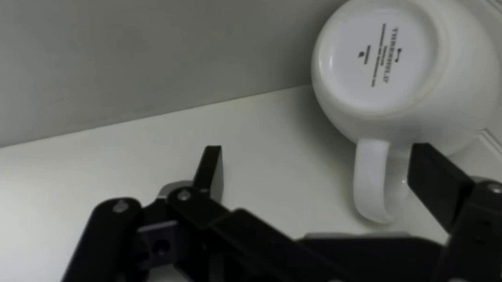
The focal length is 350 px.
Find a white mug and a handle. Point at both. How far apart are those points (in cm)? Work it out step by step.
White mug: at (406, 63), depth ≈ 16.6 cm
Handle: at (380, 188), depth ≈ 17.6 cm
Offset across the image ≈ 6.2 cm
Depth offset = 17.6 - 16.6 = 1.0 cm
Distance = √(offset across the image² + depth offset²) = √(6.2² + 1.0²) = 6.3 cm
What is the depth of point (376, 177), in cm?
17.5
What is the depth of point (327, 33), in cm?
18.9
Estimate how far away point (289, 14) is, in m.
0.17
